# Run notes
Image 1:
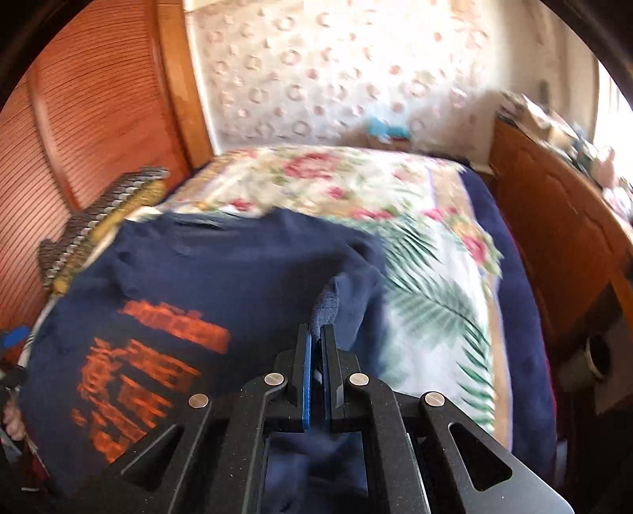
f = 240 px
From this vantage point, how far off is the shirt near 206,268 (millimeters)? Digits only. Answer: 245
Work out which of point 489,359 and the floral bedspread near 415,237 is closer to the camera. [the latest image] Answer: point 489,359
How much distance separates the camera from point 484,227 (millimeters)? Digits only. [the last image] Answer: 653
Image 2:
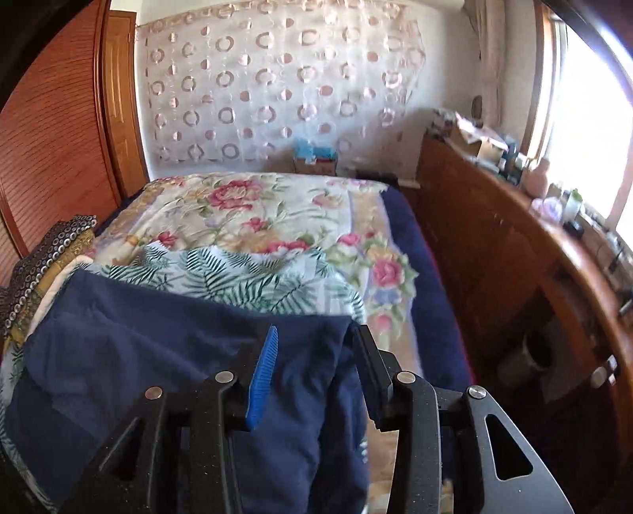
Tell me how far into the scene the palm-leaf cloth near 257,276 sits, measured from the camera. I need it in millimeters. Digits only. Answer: 329
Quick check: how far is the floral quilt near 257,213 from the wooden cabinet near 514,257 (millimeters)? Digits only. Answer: 1124
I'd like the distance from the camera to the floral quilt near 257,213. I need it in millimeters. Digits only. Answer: 936
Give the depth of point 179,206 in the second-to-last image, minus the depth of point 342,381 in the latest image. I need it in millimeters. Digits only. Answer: 650
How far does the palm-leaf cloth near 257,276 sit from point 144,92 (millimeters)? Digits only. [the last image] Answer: 2196
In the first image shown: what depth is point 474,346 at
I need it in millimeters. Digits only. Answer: 156
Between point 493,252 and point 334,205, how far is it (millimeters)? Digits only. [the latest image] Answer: 806
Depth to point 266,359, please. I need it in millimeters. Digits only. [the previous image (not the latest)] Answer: 171
